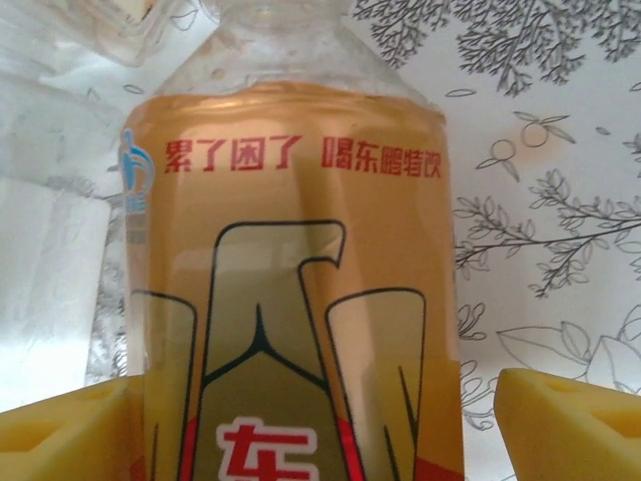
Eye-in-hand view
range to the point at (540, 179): 11cm
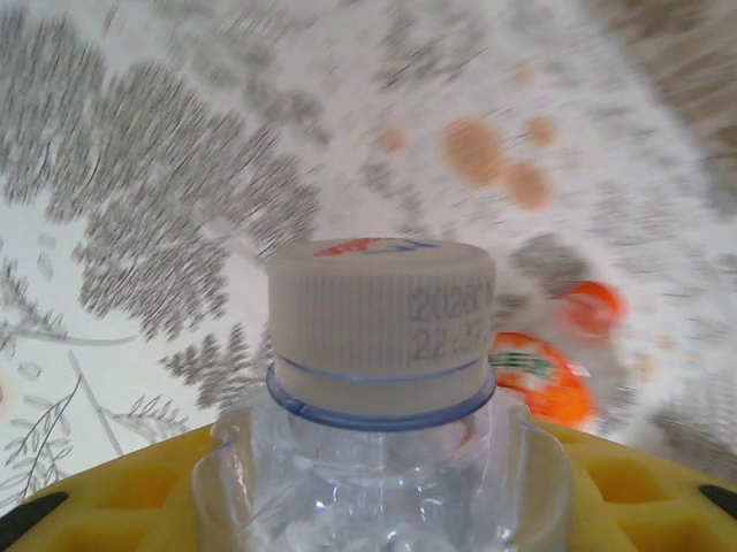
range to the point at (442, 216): 24cm
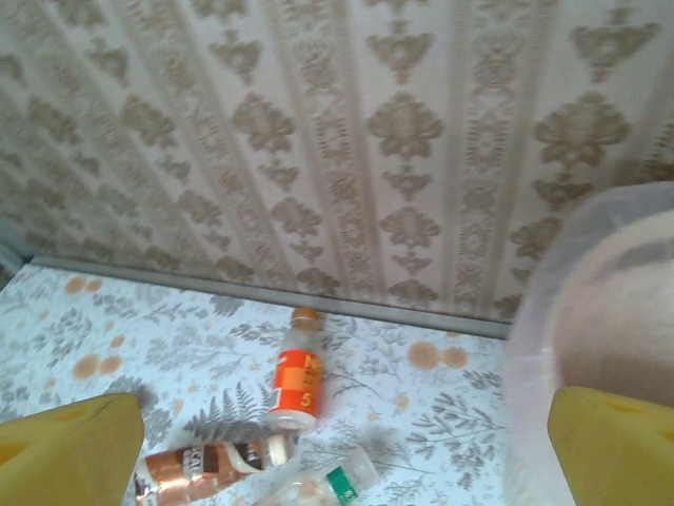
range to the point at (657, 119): 30cm
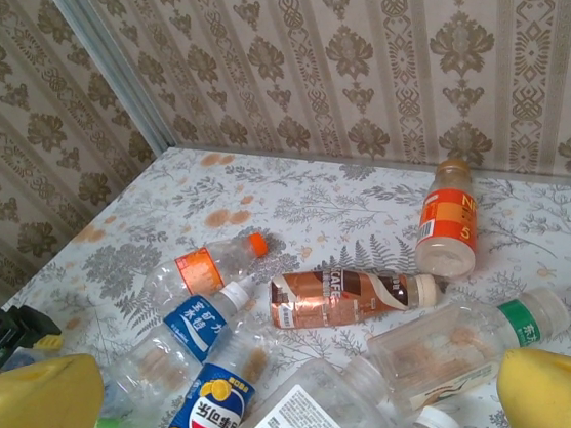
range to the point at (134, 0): 66cm
